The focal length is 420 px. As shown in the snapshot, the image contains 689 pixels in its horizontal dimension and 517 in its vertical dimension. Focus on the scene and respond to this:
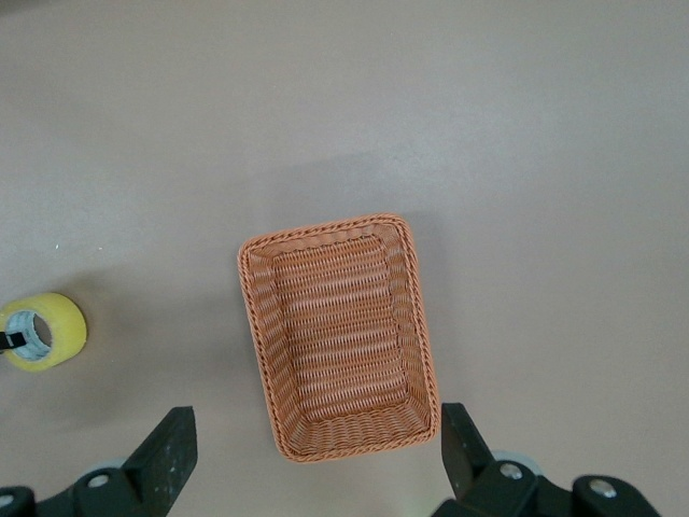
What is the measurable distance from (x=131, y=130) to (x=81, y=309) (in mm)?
290

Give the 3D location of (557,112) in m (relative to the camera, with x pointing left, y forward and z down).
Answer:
(-0.301, 0.594, -0.212)

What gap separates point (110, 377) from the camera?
0.661 meters

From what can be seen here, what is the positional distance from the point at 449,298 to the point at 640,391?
13.08 inches

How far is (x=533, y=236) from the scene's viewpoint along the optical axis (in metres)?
0.616

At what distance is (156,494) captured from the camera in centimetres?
11.8

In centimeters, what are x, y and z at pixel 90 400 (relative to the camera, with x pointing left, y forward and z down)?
(41.3, 66.6, 22.6)

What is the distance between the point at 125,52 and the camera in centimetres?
60.2

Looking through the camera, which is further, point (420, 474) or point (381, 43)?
point (420, 474)

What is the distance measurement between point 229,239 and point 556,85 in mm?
525

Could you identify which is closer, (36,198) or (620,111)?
(620,111)

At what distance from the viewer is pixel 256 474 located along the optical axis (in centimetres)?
67.0

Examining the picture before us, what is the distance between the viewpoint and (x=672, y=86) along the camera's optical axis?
0.585 m

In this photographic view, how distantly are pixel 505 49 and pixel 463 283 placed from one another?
1.119ft

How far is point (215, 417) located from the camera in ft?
2.170

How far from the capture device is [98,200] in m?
0.629

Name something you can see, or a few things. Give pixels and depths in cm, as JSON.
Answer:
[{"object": "tape", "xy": [46, 331], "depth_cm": 65.2}]
